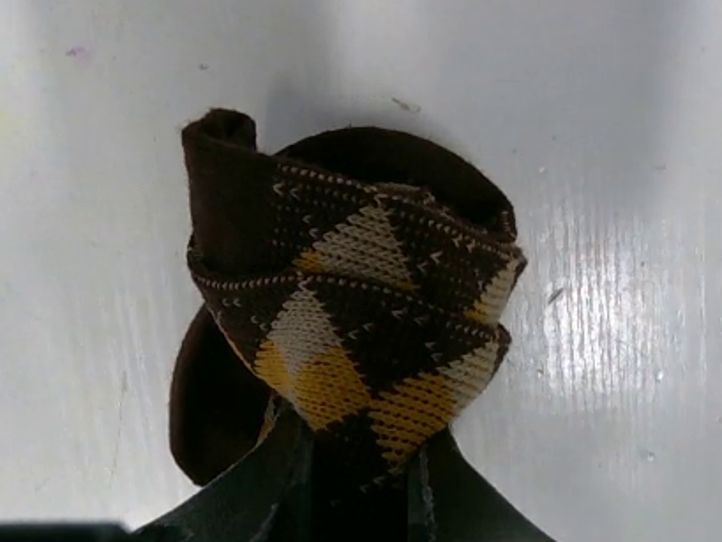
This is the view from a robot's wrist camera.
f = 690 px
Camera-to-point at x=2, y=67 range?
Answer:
17 centimeters.
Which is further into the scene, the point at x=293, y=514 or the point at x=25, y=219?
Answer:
The point at x=25, y=219.
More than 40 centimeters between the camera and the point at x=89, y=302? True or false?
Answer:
False.
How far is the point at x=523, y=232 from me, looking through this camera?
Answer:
17 centimeters.
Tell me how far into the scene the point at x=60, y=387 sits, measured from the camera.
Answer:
18 centimeters.
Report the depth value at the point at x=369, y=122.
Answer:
17 centimeters.
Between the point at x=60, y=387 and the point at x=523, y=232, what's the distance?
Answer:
12 centimeters.
